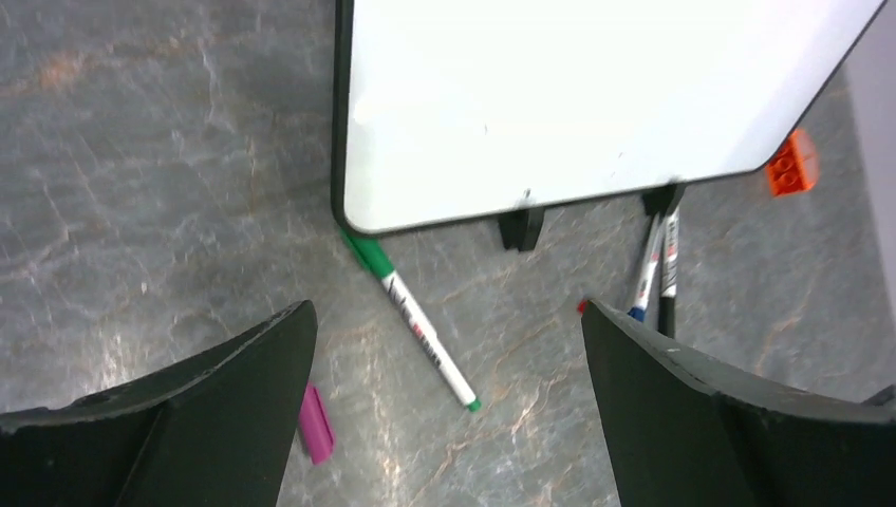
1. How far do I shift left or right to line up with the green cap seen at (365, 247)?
1.9 in to the left
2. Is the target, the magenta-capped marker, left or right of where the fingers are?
left
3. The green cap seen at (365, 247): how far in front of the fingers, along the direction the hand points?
3.4 in
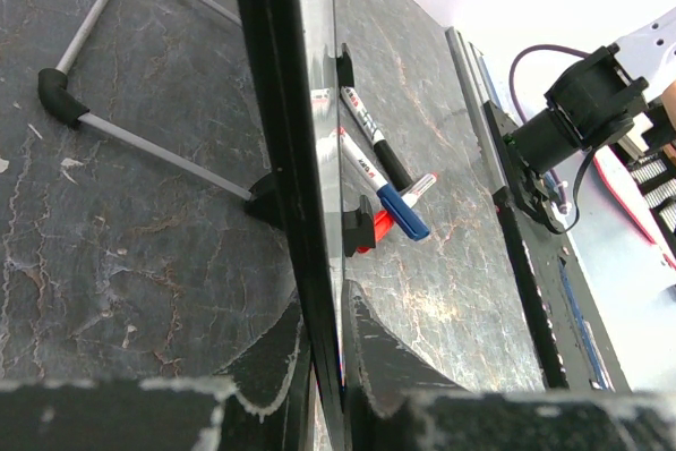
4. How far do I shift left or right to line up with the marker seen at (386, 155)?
1.6 in to the right
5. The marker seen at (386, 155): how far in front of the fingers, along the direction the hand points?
7.6 in
